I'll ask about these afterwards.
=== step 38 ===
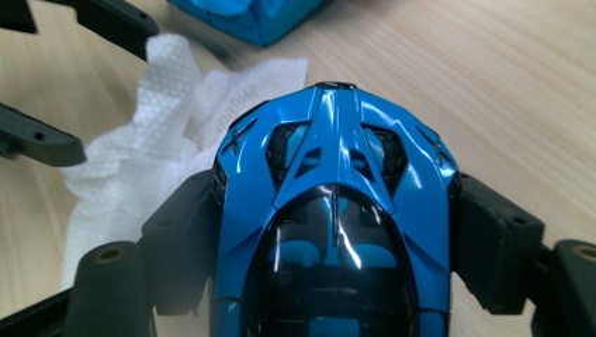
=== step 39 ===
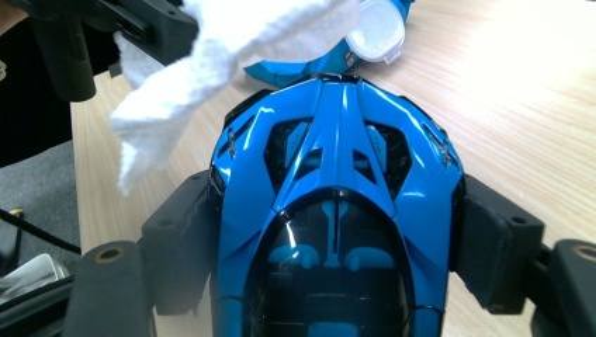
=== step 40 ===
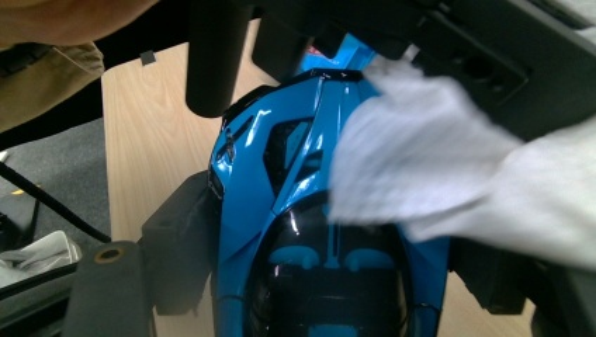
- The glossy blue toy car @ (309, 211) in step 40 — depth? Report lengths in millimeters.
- 72 millimeters
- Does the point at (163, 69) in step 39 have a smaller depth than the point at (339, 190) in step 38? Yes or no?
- no
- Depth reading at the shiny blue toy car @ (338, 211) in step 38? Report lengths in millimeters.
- 69 millimeters
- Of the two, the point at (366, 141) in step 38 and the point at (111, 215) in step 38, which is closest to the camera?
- the point at (366, 141) in step 38
